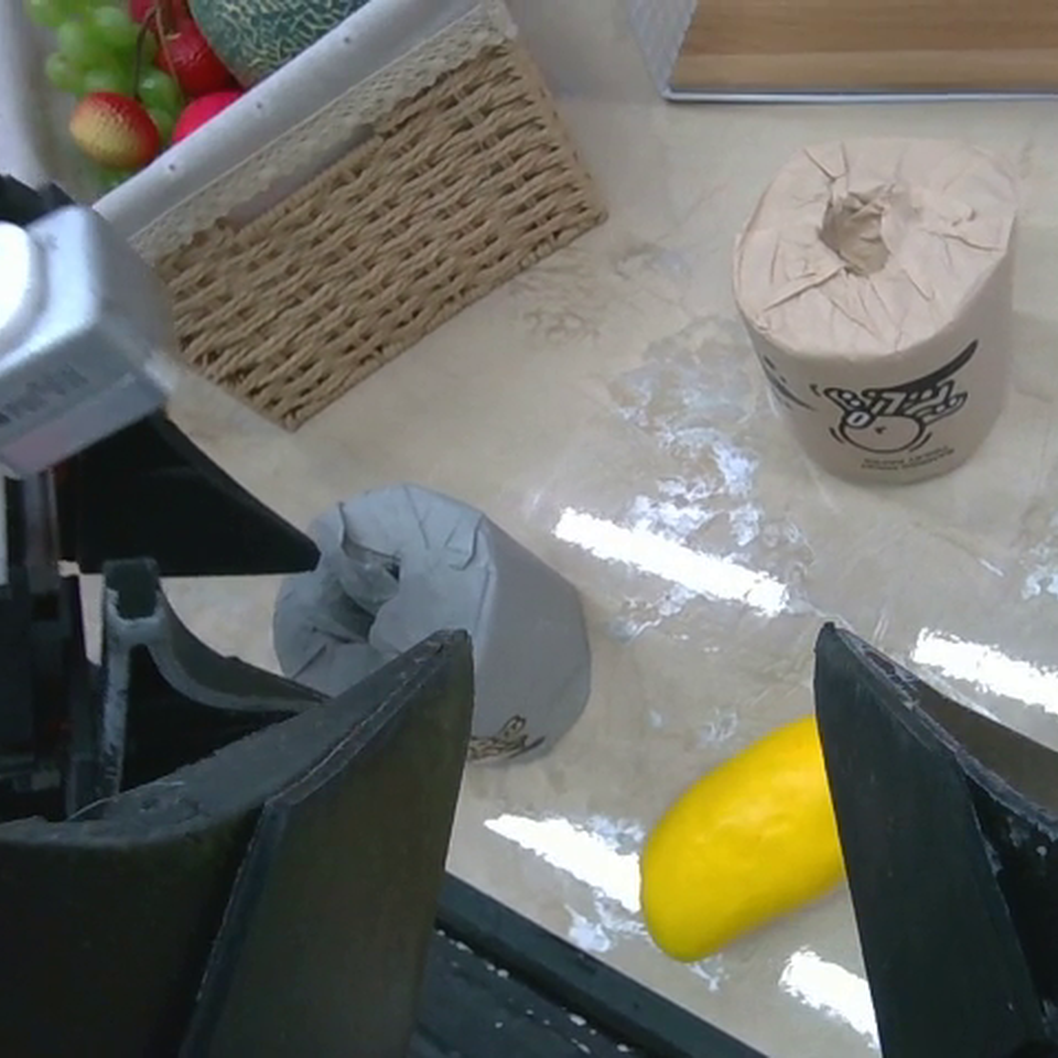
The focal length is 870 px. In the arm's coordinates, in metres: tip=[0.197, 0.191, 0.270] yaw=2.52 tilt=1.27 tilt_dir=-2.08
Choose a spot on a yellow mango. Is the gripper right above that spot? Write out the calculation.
Yellow mango: pixel (746, 849)
Spot straight below the gripper: (850, 789)
Error right in the image ≈ -0.034 m
Error up in the image ≈ -0.026 m
Image right, in the arm's axes = (cos(yaw), sin(yaw)) = (cos(2.52), sin(2.52)) = (-0.813, 0.582)
Image up, in the arm's axes = (-sin(yaw), cos(yaw)) = (-0.582, -0.813)
Move = error right × image right + error up × image up = -0.034 × (-0.813, 0.582) + (-0.026) × (-0.582, -0.813) = (0.043, 0.001) m
Goal = tip + move = (0.197, 0.191) + (0.043, 0.001) = (0.240, 0.192) m
Length of the move = √(0.043² + 0.001²) = 0.043 m
Lined up (within 0.02 m)? 0.043 ≥ 0.02, so no
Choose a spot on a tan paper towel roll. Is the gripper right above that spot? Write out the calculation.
Tan paper towel roll: pixel (873, 258)
Spot straight below the gripper: (850, 789)
Error right in the image ≈ 0.040 m
Error up in the image ≈ 0.175 m
Image right, in the arm's axes = (cos(yaw), sin(yaw)) = (cos(2.52), sin(2.52)) = (-0.813, 0.582)
Image up, in the arm's axes = (-sin(yaw), cos(yaw)) = (-0.582, -0.813)
Move = error right × image right + error up × image up = 0.040 × (-0.813, 0.582) + 0.175 × (-0.582, -0.813) = (-0.134, -0.119) m
Goal = tip + move = (0.197, 0.191) + (-0.134, -0.119) = (0.063, 0.072) m
Length of the move = √((-0.134)² + (-0.119)²) = 0.179 m
Lined up (within 0.02 m)? 0.179 ≥ 0.02, so no
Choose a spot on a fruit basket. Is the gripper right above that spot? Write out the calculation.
Fruit basket: pixel (389, 177)
Spot straight below the gripper: (850, 789)
Error right in the image ≈ -0.187 m
Error up in the image ≈ 0.293 m
Image right, in the arm's axes = (cos(yaw), sin(yaw)) = (cos(2.52), sin(2.52)) = (-0.813, 0.582)
Image up, in the arm's axes = (-sin(yaw), cos(yaw)) = (-0.582, -0.813)
Move = error right × image right + error up × image up = -0.187 × (-0.813, 0.582) + 0.293 × (-0.582, -0.813) = (-0.018, -0.347) m
Goal = tip + move = (0.197, 0.191) + (-0.018, -0.347) = (0.179, -0.156) m
Length of the move = √((-0.018)² + (-0.347)²) = 0.347 m
Lined up (within 0.02 m)? 0.347 ≥ 0.02, so no
